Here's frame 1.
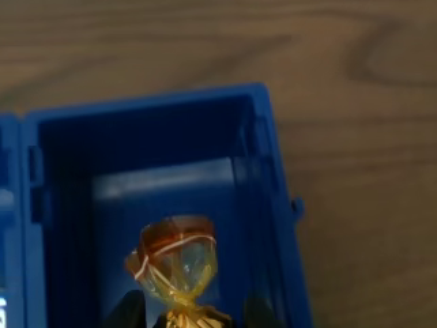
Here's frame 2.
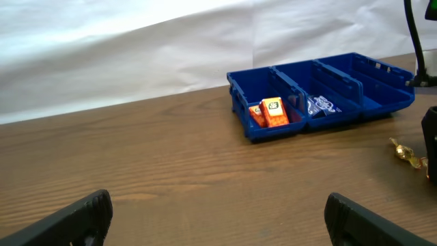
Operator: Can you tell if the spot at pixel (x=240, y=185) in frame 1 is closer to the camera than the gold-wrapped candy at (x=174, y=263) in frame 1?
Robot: No
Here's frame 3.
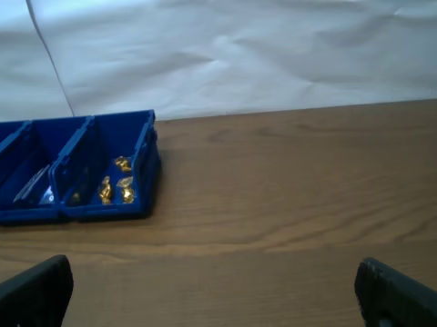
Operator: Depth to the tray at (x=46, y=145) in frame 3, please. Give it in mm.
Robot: 481 millimetres
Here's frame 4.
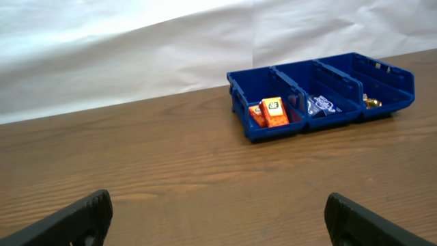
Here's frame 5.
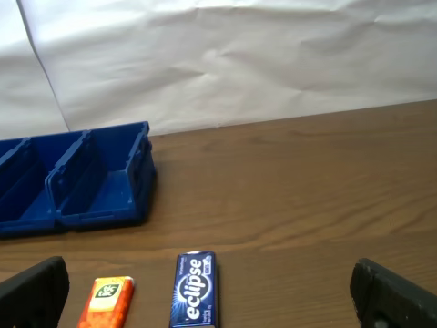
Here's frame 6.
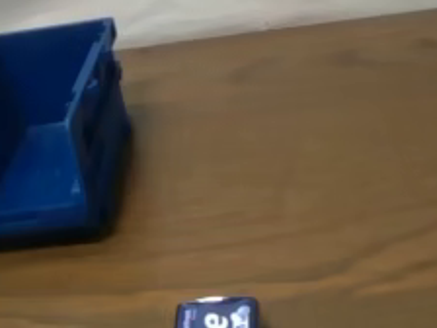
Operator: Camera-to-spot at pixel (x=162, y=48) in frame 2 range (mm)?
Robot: 550 millimetres
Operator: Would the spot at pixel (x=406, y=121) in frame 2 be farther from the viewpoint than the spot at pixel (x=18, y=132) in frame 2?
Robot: No
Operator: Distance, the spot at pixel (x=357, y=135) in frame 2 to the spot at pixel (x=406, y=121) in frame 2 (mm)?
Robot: 108 millimetres
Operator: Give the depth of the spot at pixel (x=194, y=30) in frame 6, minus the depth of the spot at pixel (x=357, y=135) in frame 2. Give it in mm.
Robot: 235 millimetres
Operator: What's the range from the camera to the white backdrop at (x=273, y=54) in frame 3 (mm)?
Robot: 546 millimetres
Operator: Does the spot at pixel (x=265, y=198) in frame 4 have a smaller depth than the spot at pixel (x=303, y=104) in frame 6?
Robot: Yes
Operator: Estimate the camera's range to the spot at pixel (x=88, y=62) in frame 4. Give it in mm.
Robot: 541 millimetres
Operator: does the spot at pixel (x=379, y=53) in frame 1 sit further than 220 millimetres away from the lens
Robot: Yes
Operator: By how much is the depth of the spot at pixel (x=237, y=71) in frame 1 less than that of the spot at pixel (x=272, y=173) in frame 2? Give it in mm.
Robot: 52 millimetres
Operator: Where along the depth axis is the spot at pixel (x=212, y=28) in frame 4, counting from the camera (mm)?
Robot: 543 millimetres
